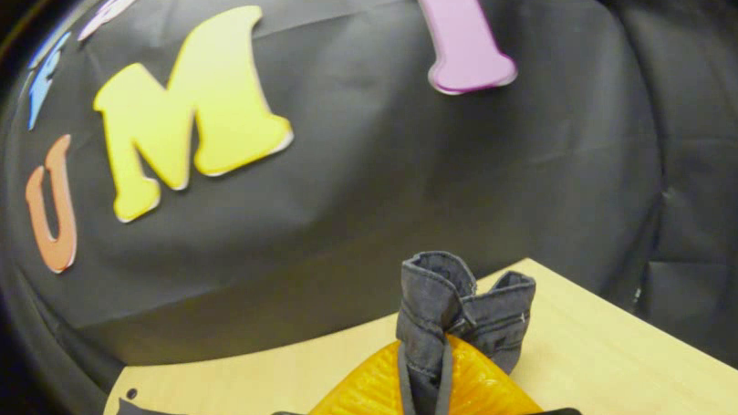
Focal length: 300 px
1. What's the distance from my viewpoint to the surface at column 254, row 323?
Estimated at 43.7 cm.
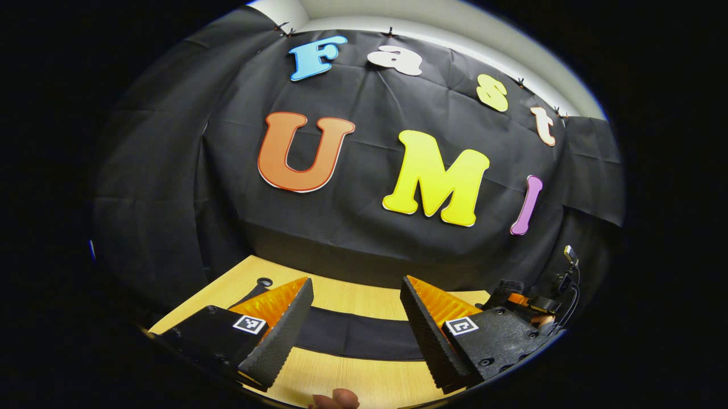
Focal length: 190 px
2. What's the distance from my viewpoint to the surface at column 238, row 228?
Estimated at 59.3 cm.
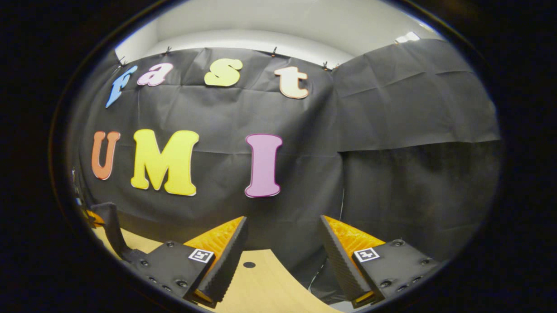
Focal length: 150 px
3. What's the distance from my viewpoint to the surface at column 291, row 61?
Estimated at 83.5 cm.
